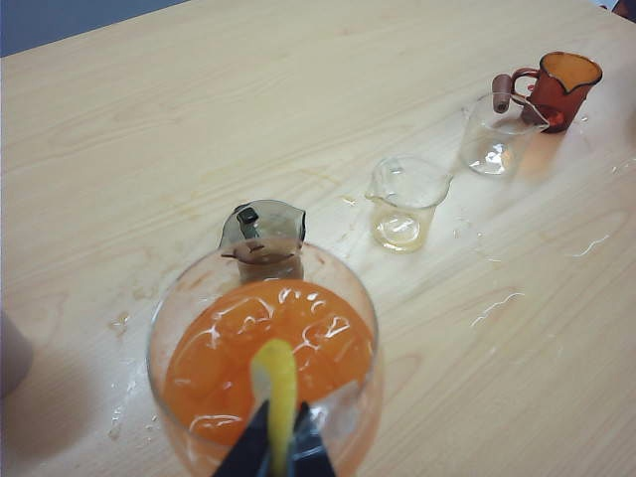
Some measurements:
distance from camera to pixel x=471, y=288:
14in.
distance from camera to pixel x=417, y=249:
15in.
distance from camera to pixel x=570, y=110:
18in.
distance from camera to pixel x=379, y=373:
13in.
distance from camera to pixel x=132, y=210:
16in.
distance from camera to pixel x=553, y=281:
15in.
